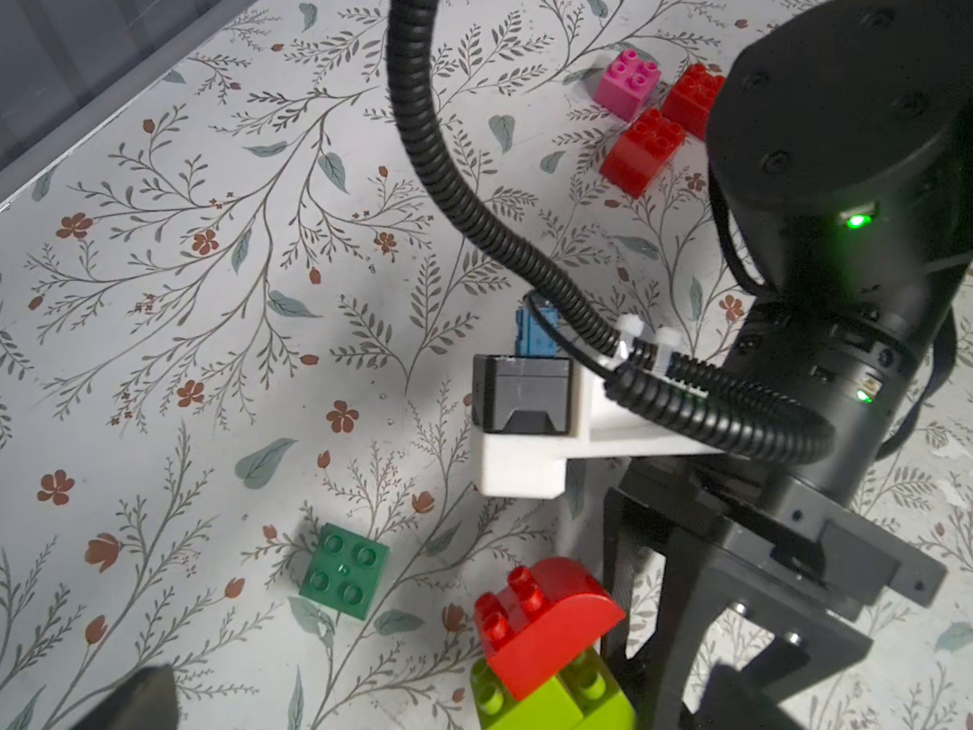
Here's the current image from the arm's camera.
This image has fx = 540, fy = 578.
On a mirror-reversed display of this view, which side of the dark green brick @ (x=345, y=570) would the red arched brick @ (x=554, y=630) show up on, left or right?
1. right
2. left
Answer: 2
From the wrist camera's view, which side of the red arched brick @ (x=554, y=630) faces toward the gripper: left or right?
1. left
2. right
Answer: 1
